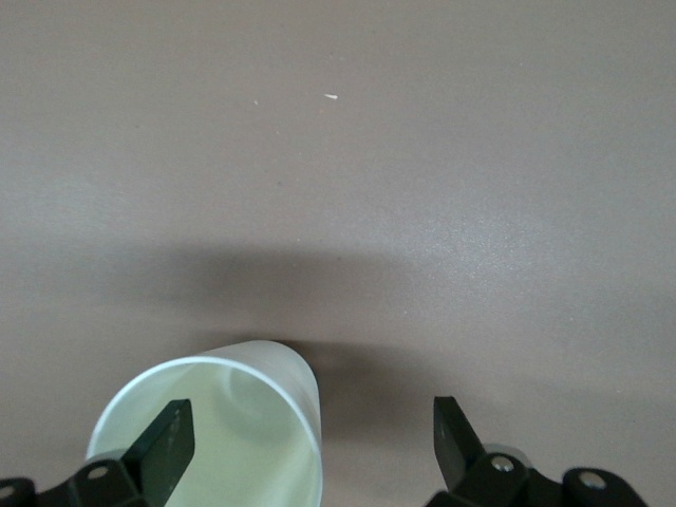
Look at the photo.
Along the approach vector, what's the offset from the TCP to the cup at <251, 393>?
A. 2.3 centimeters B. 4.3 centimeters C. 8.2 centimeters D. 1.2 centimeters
B. 4.3 centimeters
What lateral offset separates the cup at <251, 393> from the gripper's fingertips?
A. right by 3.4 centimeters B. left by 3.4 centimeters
B. left by 3.4 centimeters
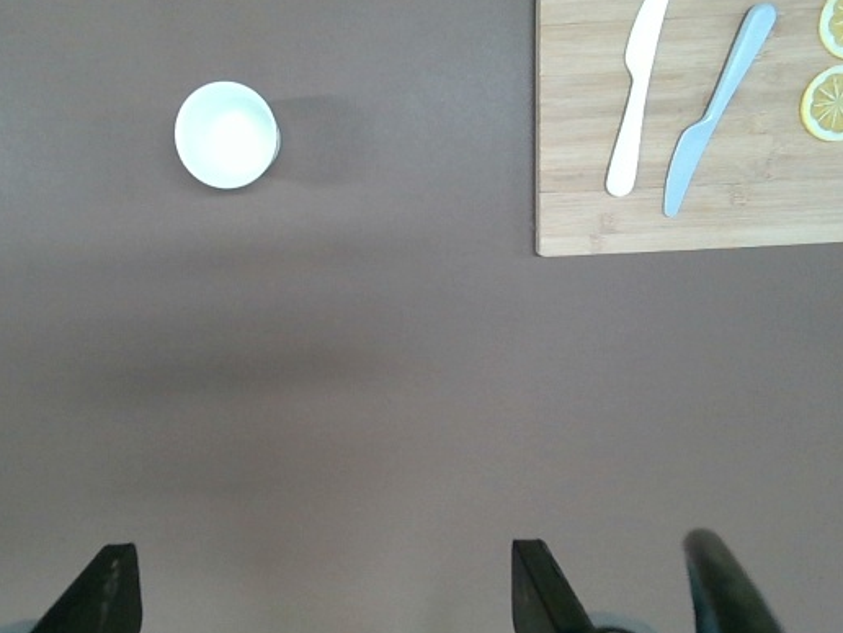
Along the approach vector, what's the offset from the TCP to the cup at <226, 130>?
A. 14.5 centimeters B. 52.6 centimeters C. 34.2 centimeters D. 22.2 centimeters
C. 34.2 centimeters
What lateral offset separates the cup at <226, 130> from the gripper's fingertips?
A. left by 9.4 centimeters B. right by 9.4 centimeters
A. left by 9.4 centimeters
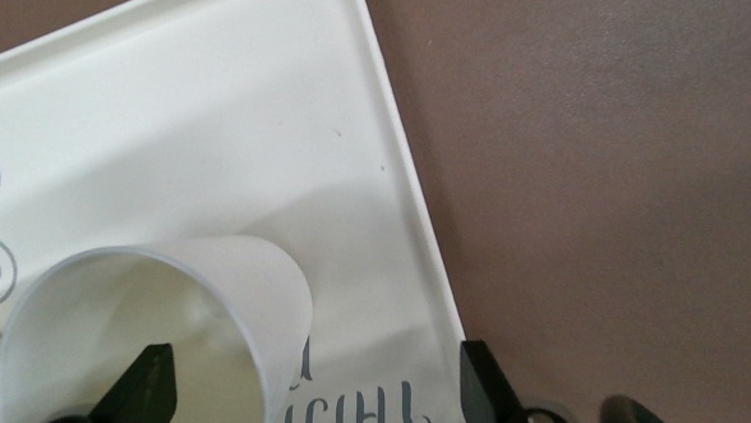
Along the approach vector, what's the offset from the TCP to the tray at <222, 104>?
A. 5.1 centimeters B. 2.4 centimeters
A. 5.1 centimeters
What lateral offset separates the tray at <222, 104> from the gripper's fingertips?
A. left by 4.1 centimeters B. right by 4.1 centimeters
A. left by 4.1 centimeters
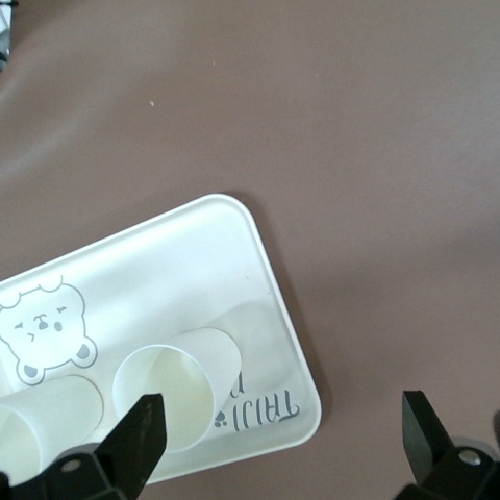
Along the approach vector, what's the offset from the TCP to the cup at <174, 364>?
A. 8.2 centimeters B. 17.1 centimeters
B. 17.1 centimeters
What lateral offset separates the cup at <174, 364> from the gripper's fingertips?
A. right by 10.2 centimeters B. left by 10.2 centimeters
B. left by 10.2 centimeters
